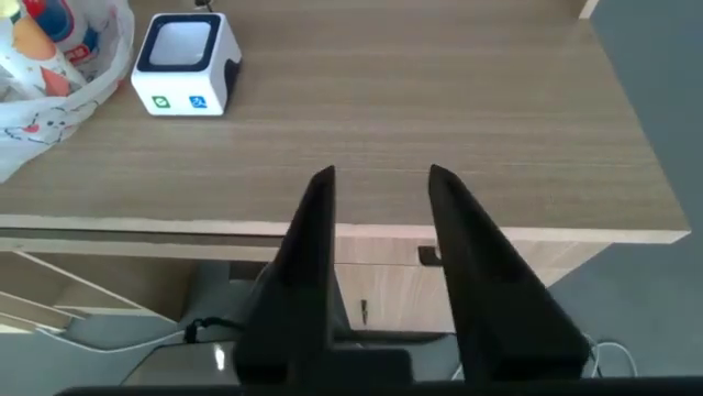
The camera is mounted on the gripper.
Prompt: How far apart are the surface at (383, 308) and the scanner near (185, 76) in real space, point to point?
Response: 57.1 centimetres

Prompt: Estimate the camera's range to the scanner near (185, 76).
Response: 39.9 centimetres

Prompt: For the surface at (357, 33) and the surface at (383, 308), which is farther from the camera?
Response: the surface at (383, 308)

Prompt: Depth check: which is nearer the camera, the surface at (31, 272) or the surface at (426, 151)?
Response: the surface at (426, 151)

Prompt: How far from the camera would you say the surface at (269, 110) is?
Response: 44.7 centimetres

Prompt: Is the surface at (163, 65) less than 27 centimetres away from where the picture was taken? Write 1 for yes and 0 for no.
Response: 0

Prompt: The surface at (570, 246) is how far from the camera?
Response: 44.3 centimetres

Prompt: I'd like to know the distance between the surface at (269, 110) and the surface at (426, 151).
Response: 19.9 centimetres

